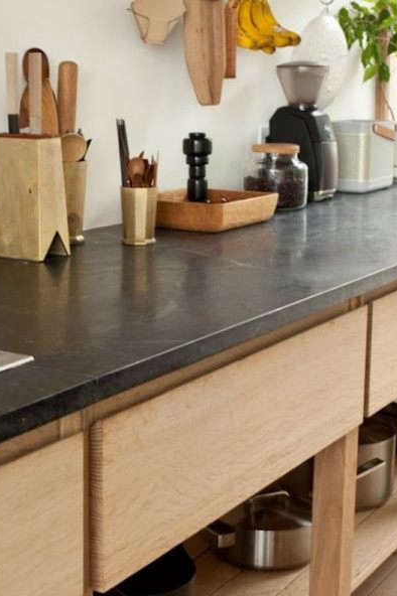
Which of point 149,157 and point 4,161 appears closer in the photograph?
point 4,161

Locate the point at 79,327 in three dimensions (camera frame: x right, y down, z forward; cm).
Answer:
(-14, 3, 125)

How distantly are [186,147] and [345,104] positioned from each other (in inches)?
43.8

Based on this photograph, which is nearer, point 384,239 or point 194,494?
point 194,494

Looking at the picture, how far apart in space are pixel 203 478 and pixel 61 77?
847 millimetres

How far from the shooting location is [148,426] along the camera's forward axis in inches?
45.2

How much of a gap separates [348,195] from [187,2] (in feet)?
2.36

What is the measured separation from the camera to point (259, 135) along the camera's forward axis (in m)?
2.60

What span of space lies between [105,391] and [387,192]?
1.75 meters

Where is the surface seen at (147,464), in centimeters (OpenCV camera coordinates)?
(-5, 18, 116)

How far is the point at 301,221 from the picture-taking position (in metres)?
2.15

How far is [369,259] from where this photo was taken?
1.71m

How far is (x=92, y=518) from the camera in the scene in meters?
1.09

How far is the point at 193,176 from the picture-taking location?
2.07m

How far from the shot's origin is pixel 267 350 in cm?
137

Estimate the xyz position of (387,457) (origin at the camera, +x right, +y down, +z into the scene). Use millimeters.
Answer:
(400, 338, 2325)

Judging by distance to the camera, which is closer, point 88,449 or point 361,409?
point 88,449

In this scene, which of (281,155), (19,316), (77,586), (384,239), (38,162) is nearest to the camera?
(77,586)

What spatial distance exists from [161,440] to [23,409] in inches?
10.6

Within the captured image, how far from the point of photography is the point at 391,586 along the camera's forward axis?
2491mm

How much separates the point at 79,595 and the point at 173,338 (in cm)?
29

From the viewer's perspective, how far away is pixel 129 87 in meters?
2.11

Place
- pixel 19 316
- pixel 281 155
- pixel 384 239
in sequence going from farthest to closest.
1. pixel 281 155
2. pixel 384 239
3. pixel 19 316
